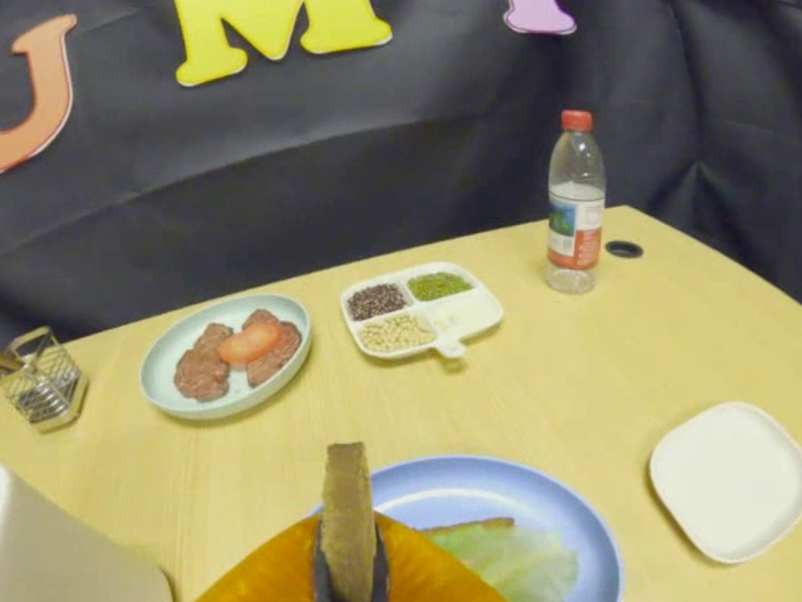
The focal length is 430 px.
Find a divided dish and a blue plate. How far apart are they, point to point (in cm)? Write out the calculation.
Divided dish: at (422, 310), depth ≈ 45.6 cm
Blue plate: at (491, 497), depth ≈ 24.7 cm
Gap across the image ≈ 15.2 cm
Depth gap = 45.6 - 24.7 = 20.9 cm
Distance = √(gap across the image² + depth gap²) = √(15.2² + 20.9²) = 25.8 cm
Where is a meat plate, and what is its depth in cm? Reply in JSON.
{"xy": [228, 353], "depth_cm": 44.3}
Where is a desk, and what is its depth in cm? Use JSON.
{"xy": [564, 377], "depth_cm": 34.5}
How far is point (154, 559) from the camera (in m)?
0.25
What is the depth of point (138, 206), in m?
0.61
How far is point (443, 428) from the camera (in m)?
0.33
